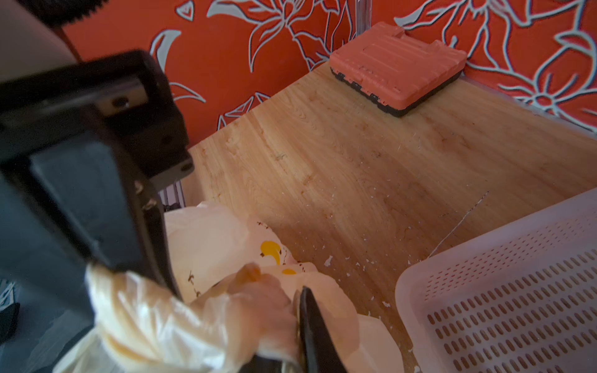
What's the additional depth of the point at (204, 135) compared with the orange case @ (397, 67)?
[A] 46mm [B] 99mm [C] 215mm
[C]
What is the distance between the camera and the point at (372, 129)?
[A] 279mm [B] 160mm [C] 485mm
[C]
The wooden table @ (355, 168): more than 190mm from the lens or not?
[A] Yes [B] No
[A]
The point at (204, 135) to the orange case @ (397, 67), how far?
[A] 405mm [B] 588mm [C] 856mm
[B]
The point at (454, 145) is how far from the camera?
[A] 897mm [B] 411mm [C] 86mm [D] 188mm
[B]
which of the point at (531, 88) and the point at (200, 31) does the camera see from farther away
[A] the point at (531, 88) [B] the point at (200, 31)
[B]
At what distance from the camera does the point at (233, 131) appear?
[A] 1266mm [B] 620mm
[B]
